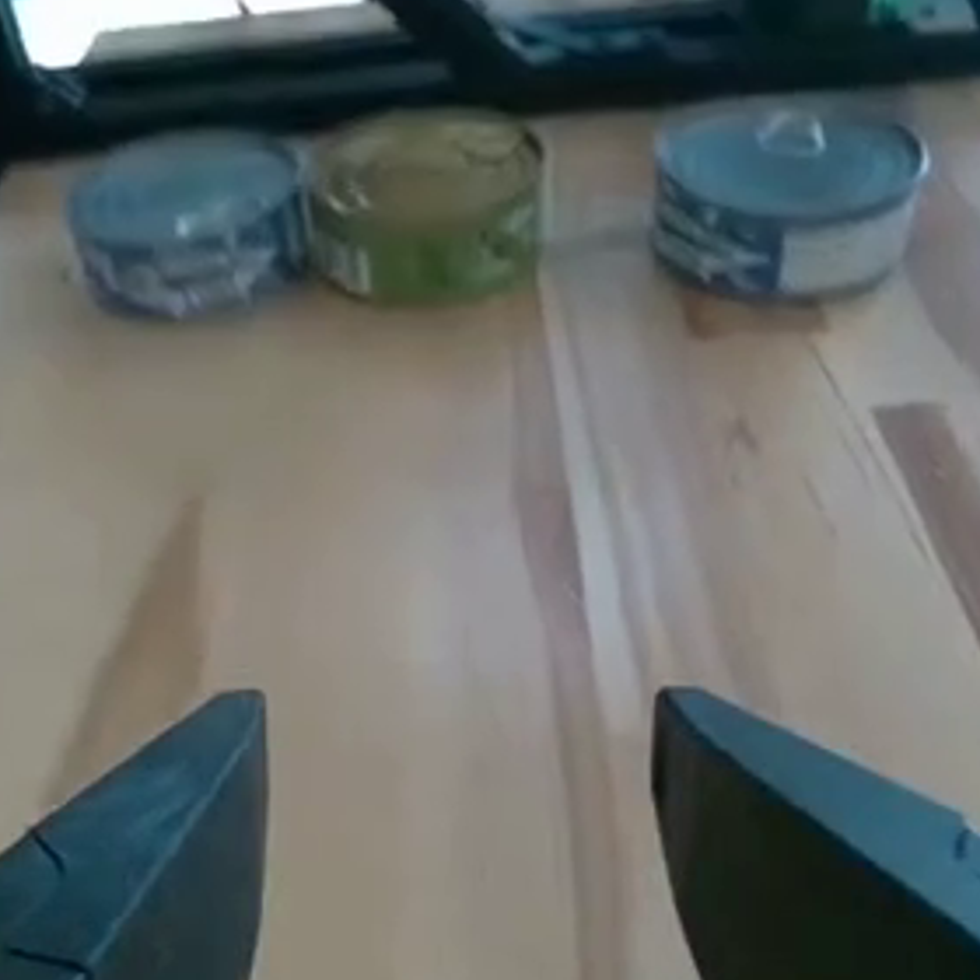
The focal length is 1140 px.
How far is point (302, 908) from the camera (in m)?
0.228
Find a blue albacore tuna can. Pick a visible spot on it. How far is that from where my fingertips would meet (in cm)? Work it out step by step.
Where the fingertips would meet: pixel (481, 736), depth ≈ 10.9 cm
Blue albacore tuna can: pixel (785, 183), depth ≈ 36.4 cm
Ahead = object depth − fingertip depth = 36.4 − 10.9 = 25.5 cm
Right of the fingertips ≈ 12.2 cm
Down from the fingertips ≈ -13.3 cm
Distance = √(ahead² + right² + down²) = √(25.5² + 12.2² + (-13.3)²) = 31.2 cm
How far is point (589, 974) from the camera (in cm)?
21.2
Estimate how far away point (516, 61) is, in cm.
48.1
